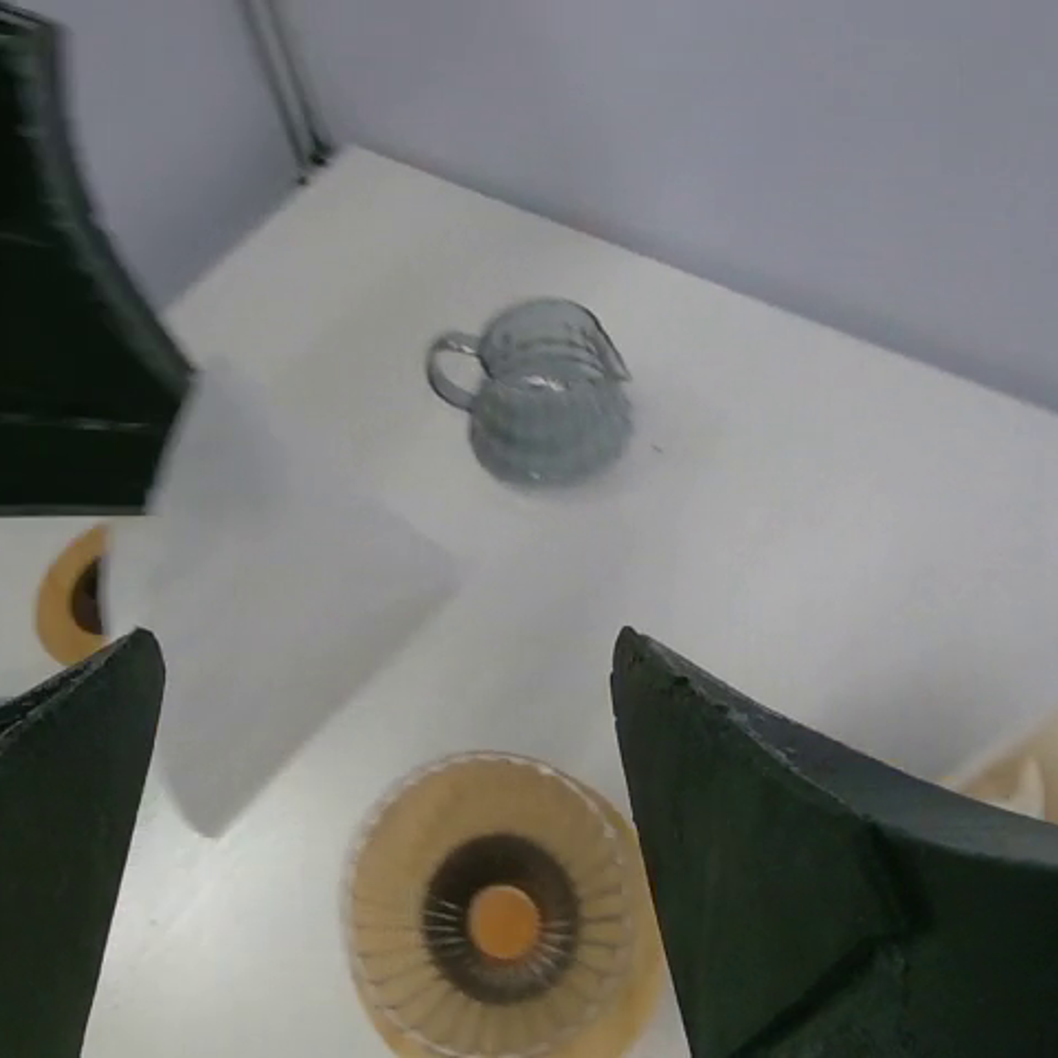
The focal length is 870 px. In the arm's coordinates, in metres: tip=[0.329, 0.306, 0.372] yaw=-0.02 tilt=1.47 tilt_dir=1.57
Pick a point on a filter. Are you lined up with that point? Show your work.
Filter: pixel (501, 924)
Going straight down, the gripper lands at: (503, 910)
Error right in the picture ≈ -0.002 m
Error up in the picture ≈ -0.005 m
Picture right, in the arm's axes = (cos(yaw), sin(yaw)) = (cos(-0.02), sin(-0.02)) = (1.000, -0.020)
Picture up, in the arm's axes = (-sin(yaw), cos(yaw)) = (0.020, 1.000)
Move = error right × picture right + error up × picture up = -0.002 × (1.000, -0.020) + (-0.005) × (0.020, 1.000) = (-0.002, -0.005) m
Target = tip + move = (0.329, 0.306) + (-0.002, -0.005) = (0.327, 0.301) m
Distance to move = √((-0.002)² + (-0.005)²) = 0.005 m
Lined up (within 0.02 m)? 0.005 < 0.02, so yes
